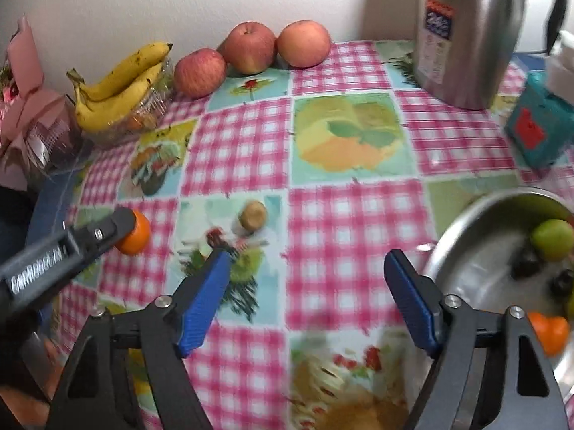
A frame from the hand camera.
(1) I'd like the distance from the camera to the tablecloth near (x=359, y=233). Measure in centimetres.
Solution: 20.2 centimetres.
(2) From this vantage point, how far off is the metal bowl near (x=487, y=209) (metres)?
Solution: 0.156 metres.
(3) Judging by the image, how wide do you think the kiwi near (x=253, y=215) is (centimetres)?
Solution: 2.2 centimetres.
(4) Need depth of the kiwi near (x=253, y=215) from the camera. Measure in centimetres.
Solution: 20.4 centimetres.
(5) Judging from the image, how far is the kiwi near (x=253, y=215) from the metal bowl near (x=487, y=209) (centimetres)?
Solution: 19.4 centimetres.
